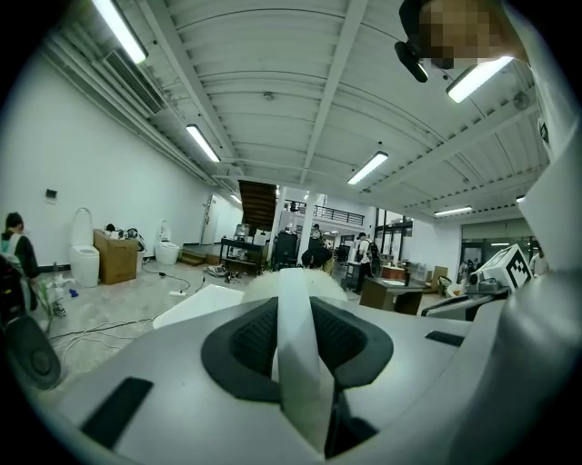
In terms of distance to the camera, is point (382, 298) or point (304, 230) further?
point (304, 230)

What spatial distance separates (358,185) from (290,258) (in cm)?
276.1

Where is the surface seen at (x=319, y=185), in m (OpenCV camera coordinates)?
(0.780, -1.330, 3.773)

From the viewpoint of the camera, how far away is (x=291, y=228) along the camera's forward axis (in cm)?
523.7

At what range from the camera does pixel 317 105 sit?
1.41m

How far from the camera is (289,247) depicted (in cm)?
392.6

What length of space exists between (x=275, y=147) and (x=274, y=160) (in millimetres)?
491

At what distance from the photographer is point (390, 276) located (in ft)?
11.69

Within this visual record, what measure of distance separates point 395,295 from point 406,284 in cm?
22.2

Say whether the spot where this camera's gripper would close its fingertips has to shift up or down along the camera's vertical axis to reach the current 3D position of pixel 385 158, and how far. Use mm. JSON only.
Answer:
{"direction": "up", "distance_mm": 1176}

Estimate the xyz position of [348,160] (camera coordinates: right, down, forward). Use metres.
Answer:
(1.139, -1.457, 2.483)

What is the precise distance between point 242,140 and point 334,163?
1941mm

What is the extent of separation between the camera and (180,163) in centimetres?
266.3

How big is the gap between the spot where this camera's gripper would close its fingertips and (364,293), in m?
2.04

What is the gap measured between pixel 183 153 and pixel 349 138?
3483 millimetres

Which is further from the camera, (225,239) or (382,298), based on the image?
(225,239)

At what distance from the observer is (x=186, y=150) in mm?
2596

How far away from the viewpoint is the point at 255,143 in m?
2.37

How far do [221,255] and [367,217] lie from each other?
20.286ft

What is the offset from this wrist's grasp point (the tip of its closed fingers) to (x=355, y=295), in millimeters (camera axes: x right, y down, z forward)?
(1534, 1510, 2927)

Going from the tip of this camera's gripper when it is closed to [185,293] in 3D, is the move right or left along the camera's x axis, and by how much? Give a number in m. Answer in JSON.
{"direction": "left", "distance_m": 1.575}

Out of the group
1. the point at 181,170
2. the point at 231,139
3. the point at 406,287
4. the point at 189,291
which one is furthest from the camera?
the point at 181,170

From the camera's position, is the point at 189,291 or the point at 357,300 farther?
the point at 357,300

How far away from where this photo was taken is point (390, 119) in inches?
50.72

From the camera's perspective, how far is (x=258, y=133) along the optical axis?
2103 millimetres

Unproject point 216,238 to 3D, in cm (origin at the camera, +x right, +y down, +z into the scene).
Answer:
(-326.3, 27.0, 552.9)

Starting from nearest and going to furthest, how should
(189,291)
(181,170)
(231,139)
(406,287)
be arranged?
(406,287) → (189,291) → (231,139) → (181,170)
